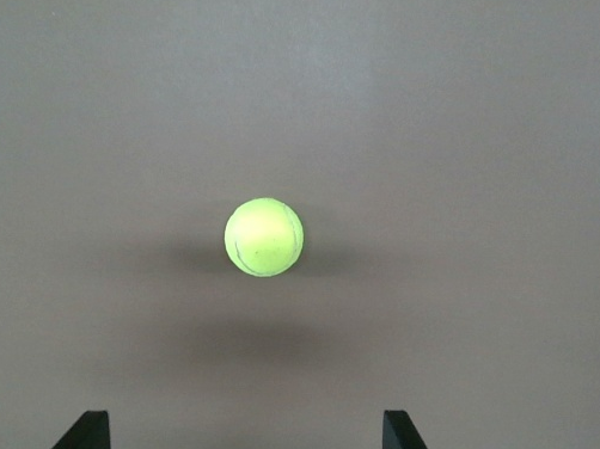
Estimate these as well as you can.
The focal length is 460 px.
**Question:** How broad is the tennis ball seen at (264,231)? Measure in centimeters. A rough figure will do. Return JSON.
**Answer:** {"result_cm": 6}

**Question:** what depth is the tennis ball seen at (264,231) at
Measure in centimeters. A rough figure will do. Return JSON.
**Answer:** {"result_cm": 37}

